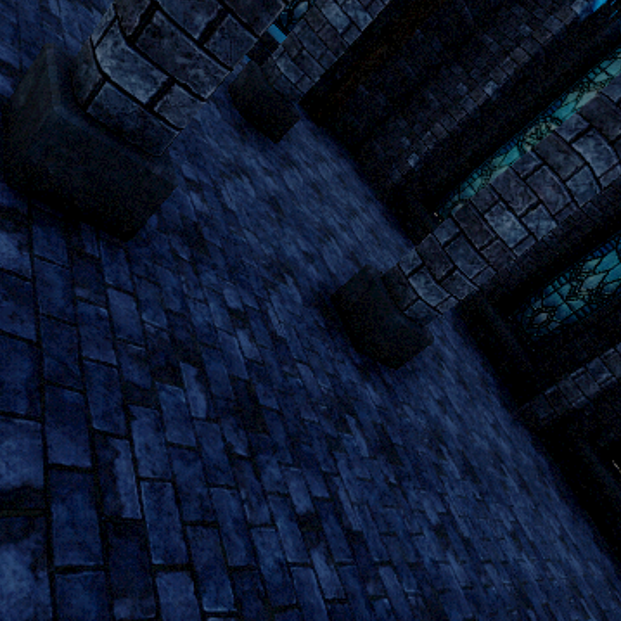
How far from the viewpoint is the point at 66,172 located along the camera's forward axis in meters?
2.85

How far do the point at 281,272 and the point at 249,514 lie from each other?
2658mm

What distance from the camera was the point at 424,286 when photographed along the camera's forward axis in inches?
190

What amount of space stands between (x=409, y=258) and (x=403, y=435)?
1584 millimetres

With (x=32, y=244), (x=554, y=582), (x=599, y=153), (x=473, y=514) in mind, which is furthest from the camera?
(x=554, y=582)

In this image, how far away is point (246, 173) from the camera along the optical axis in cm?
598

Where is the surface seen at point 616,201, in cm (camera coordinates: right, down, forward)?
(497, -173, 909)

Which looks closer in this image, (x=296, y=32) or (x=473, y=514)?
(x=473, y=514)

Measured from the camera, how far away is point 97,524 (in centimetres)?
193

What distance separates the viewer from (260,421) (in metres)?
3.12

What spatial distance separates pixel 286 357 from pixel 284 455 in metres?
0.95

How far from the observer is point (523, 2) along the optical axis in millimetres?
11445

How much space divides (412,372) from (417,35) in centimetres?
858

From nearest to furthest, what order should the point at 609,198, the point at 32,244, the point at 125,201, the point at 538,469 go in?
the point at 32,244 < the point at 125,201 < the point at 538,469 < the point at 609,198

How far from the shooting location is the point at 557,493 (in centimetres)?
719

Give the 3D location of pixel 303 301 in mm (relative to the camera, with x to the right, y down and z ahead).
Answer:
(-58, -60, 4816)

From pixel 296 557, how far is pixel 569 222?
8.63 metres

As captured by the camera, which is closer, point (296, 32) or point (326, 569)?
point (326, 569)

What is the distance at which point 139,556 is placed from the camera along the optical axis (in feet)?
6.44

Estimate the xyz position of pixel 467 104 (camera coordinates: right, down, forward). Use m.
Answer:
(3.15, -4.07, 11.39)

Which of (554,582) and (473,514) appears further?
(554,582)

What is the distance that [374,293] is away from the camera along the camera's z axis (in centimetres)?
503

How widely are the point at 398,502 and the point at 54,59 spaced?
332cm
